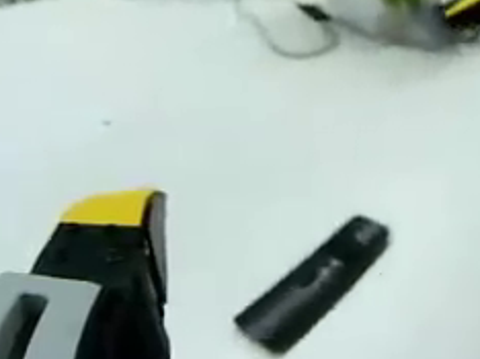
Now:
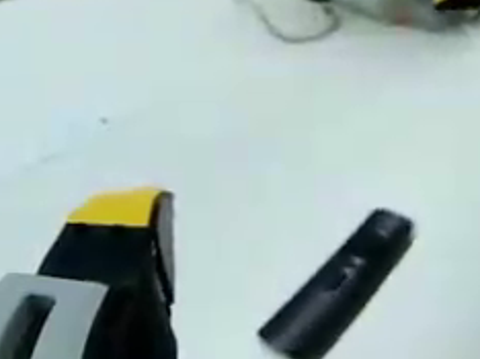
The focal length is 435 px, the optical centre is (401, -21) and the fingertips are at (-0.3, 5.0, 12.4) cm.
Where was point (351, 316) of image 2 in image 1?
[323, 311]
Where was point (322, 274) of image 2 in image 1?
[299, 271]
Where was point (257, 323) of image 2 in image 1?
[235, 311]
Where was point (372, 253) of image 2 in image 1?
[348, 256]
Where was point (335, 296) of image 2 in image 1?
[310, 292]
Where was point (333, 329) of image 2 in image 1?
[305, 321]
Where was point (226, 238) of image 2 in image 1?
[214, 235]
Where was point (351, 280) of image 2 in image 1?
[326, 278]
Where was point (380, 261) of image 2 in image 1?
[355, 263]
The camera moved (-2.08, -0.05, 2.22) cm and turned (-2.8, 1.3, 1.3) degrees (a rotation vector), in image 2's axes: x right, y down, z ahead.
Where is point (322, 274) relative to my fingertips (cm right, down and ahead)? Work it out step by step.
Same point in image 1: (299, 271)
Lens distortion: too large to triangulate
Depth by eye ≈ 24.5 cm
Right of the camera ≈ -5.4 cm
Down from the camera ≈ 20.1 cm
From the fingertips = (right, down, depth) − fingertips = (-5.4, 20.1, 24.5) − (-0.3, 5.0, 12.4) = (-5.1, 15.1, 12.1) cm
Between the fingers? no
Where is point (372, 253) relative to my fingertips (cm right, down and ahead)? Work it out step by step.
Same point in image 1: (348, 256)
Lens distortion: too large to triangulate
Depth by eye ≈ 26.7 cm
Right of the camera ≈ -2.1 cm
Down from the camera ≈ 19.6 cm
From the fingertips = (right, down, depth) − fingertips = (-2.1, 19.6, 26.7) − (-0.3, 5.0, 12.4) = (-1.8, 14.6, 14.3) cm
Between the fingers? no
